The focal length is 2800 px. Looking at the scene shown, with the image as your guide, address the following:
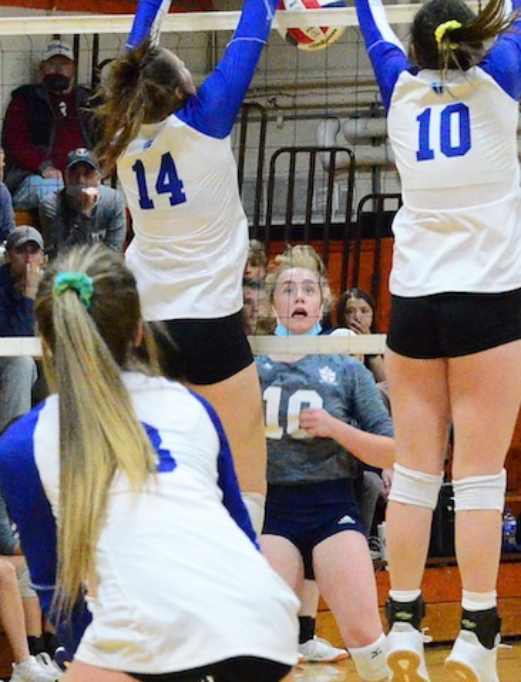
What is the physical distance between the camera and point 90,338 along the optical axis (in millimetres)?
5027

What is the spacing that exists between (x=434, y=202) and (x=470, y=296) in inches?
11.5

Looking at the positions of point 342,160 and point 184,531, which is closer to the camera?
point 184,531

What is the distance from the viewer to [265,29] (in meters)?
8.02

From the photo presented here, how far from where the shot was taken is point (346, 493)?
9211 millimetres

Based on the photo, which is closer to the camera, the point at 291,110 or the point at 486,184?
the point at 486,184

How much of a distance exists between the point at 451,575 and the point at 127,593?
31.9 feet

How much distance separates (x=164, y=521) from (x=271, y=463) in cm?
443

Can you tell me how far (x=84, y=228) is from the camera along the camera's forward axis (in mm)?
15355

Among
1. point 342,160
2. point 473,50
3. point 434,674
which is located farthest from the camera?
point 342,160

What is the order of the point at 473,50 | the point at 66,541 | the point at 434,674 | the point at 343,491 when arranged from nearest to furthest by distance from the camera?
the point at 66,541 → the point at 473,50 → the point at 343,491 → the point at 434,674

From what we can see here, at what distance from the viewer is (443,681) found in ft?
39.8

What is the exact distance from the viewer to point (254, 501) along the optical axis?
8.09 m

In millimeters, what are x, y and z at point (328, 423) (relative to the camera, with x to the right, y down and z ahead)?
(210, 257, 8719)

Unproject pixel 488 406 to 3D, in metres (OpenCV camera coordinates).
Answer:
(0.62, 0.18, 7.62)

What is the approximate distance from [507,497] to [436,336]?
8349mm

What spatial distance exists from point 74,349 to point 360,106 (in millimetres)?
15949

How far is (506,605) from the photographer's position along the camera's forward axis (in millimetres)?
14526

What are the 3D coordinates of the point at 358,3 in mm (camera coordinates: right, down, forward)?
(283, -979, 8116)

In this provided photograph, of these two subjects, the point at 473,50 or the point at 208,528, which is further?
the point at 473,50

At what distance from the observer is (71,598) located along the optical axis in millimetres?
5023

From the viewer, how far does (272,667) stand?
485 centimetres

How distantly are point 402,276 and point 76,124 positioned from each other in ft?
37.8
